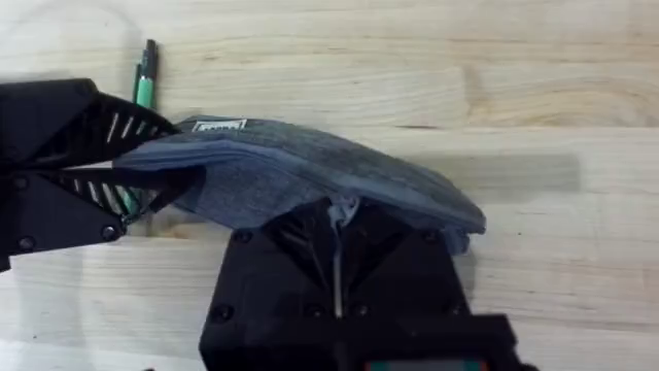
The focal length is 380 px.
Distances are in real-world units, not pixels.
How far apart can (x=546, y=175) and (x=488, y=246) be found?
0.210 ft

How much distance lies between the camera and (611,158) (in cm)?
25.8

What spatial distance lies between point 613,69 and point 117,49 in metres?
0.385

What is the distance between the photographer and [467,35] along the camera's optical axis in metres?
0.278

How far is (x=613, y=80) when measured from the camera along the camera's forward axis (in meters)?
0.261

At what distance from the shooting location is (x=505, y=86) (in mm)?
271

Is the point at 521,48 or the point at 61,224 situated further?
the point at 521,48

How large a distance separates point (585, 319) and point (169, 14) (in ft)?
1.282

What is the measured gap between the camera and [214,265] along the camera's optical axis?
29.3 cm

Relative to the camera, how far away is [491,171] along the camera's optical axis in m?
0.268

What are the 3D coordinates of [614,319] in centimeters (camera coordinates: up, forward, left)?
(-9.3, 25.0, -18.7)

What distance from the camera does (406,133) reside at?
0.279m

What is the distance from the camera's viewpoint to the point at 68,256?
0.312 m

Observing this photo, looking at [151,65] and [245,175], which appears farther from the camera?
[151,65]

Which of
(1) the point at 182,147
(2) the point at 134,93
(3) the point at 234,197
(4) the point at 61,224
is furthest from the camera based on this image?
(2) the point at 134,93

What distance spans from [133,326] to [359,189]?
230mm

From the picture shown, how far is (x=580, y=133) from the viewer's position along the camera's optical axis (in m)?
0.262

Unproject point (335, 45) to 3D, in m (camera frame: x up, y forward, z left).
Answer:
(0.104, 0.292, -0.001)

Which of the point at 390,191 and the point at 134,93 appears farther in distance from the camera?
the point at 134,93

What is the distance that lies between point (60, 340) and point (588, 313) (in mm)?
401

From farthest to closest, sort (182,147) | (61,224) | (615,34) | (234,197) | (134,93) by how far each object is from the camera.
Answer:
(134,93) → (615,34) → (234,197) → (182,147) → (61,224)

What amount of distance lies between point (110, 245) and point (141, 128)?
14.1cm

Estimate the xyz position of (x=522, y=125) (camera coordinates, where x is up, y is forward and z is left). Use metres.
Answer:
(0.039, 0.268, -0.134)
